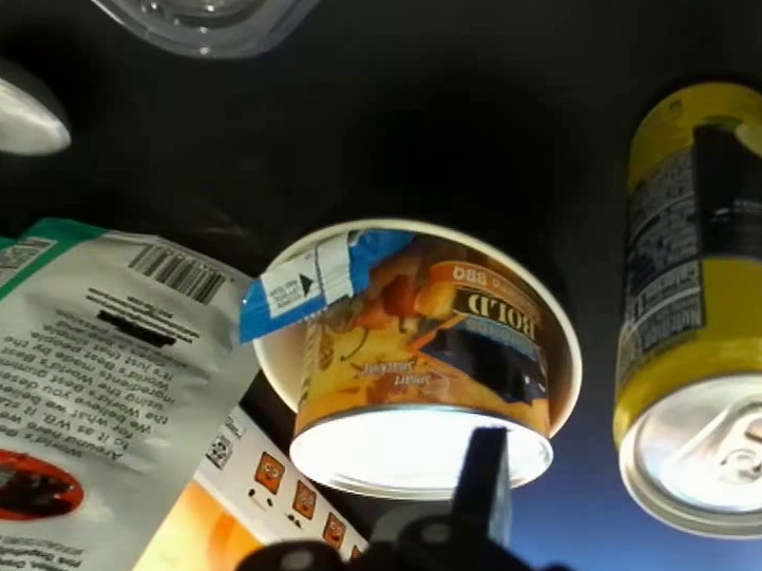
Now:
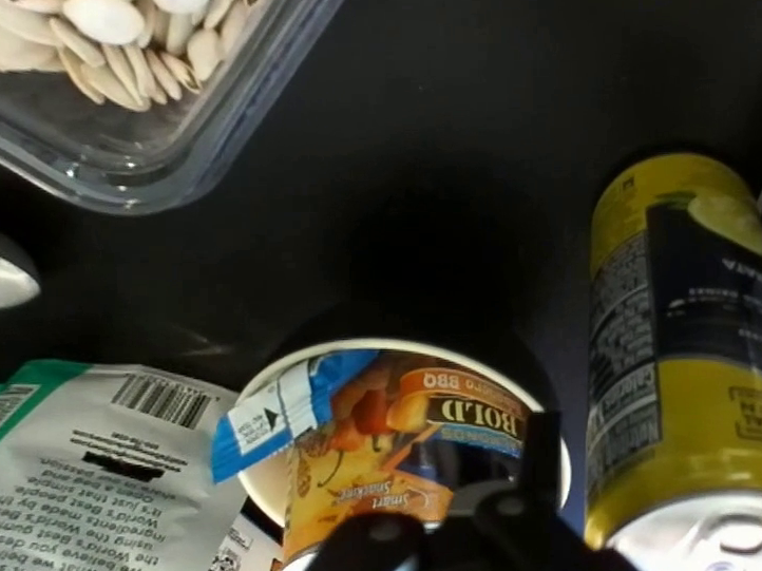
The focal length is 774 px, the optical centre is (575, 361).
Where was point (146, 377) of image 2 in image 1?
[163, 248]
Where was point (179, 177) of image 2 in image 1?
[251, 26]
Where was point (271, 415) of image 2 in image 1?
[306, 281]
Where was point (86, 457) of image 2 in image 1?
[100, 315]
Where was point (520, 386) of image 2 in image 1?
[547, 289]
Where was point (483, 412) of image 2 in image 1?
[506, 311]
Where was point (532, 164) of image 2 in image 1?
[580, 77]
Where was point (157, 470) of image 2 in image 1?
[170, 338]
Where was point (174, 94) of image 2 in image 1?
out of view
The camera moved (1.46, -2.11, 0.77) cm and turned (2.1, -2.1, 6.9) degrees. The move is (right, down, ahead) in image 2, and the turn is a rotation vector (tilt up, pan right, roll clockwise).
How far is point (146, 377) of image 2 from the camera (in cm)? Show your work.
Same point in image 1: (163, 248)
Lens distortion: small
Without the rotation = (163, 248) rotated by (-2.1, 2.1, -6.9) degrees = (191, 326)
Disparity in y = 326 - 377 = -51 px
Pixels from centre = 326 - 361 = -35 px
Depth = (focal length × move down - pixels from centre × move ahead) / disparity = (774 × (-2.11) - (-35) × 0.77) / (-51) = (-1633.14 - (-26.95)) / (-51) = -1606.19 / (-51) = 31.5 cm
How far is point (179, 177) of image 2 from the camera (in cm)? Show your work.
Same point in image 1: (251, 26)
Lens distortion: small
Without the rotation = (251, 26) rotated by (-2.1, 2.1, -6.9) degrees = (253, 102)
Disparity in y = 102 - 177 = -75 px
Pixels from centre = 102 - 361 = -259 px
Depth = (focal length × move down - pixels from centre × move ahead) / disparity = (774 × (-2.11) - (-259) × 0.77) / (-75) = (-1633.14 - (-199.43)) / (-75) = -1433.71 / (-75) = 19.1 cm
